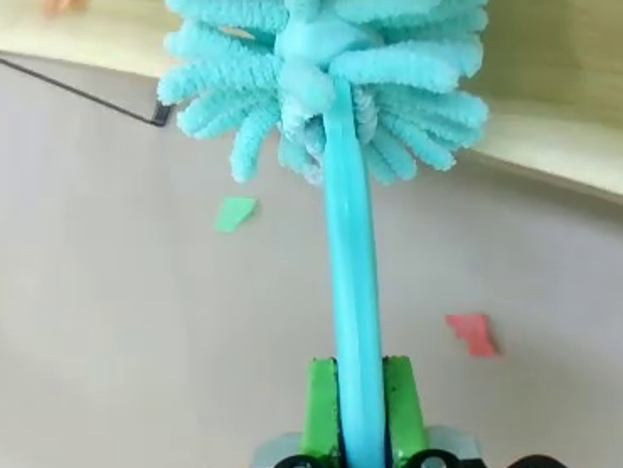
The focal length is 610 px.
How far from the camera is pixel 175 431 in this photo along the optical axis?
38.6cm

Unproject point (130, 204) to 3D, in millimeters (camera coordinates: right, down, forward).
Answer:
(-127, -21, 412)

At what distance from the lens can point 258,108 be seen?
0.503ft

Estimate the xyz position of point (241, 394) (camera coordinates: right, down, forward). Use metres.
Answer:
(-0.044, 0.101, 0.371)

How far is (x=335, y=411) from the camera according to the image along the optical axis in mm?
131

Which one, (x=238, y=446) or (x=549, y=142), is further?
(x=238, y=446)

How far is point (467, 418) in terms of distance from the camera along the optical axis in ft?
1.056

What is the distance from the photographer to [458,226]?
333mm

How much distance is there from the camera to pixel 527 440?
12.16 inches

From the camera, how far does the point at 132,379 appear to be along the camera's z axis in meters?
0.401

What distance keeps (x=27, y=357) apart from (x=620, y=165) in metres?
0.437

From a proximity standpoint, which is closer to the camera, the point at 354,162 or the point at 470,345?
the point at 354,162

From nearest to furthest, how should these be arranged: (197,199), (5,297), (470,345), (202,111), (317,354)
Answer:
(202,111), (470,345), (317,354), (197,199), (5,297)

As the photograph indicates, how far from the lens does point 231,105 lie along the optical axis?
153mm

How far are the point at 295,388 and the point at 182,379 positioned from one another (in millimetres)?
80

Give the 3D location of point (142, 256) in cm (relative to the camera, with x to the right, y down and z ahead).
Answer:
(-11.6, 1.6, 40.5)

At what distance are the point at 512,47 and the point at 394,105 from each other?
52 mm

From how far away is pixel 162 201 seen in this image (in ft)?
1.320

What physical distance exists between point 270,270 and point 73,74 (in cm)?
23.2

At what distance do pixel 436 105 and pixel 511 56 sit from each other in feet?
0.142

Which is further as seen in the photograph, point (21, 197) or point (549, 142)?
point (21, 197)

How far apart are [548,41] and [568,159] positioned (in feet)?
0.121

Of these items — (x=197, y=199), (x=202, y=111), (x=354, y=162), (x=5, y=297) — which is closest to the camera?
(x=354, y=162)
